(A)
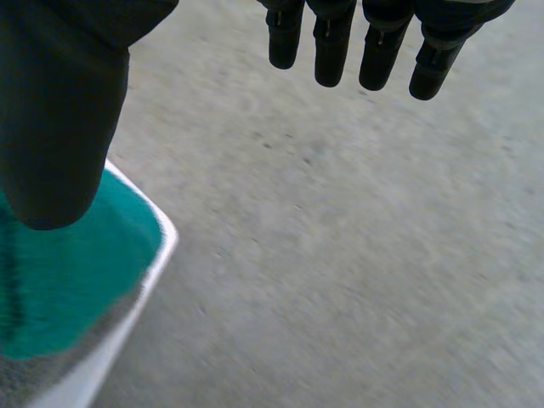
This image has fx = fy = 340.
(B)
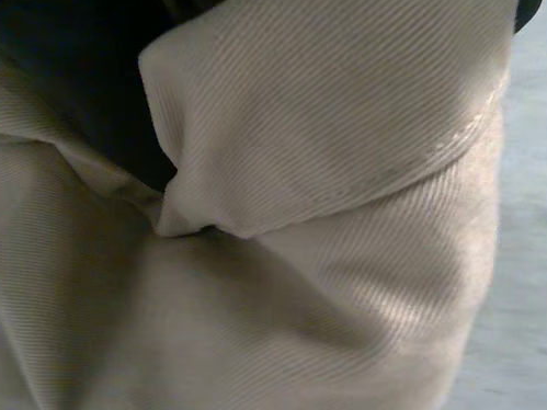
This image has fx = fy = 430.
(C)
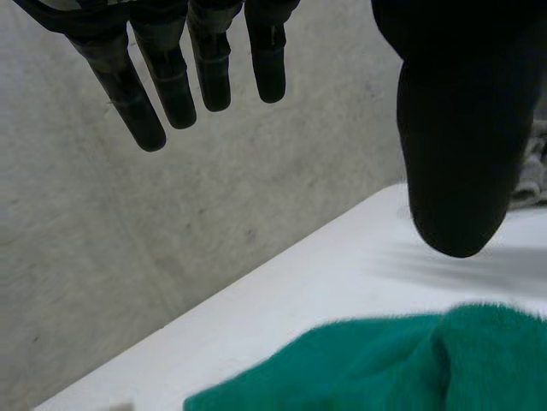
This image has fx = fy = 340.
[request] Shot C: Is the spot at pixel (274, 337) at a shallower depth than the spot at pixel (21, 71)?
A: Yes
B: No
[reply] A
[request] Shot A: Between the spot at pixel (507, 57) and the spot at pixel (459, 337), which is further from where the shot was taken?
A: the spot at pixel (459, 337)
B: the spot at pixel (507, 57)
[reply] A
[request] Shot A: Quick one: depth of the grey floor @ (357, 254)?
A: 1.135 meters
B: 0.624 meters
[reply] B
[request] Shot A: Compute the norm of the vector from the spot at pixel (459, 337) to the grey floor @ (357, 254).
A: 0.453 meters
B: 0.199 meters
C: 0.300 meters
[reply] C
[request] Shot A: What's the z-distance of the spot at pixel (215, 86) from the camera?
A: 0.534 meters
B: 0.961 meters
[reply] A
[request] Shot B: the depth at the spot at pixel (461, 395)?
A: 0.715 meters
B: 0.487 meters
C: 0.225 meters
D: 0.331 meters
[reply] B
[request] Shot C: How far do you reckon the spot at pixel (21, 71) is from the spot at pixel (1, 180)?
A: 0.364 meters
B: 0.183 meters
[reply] B
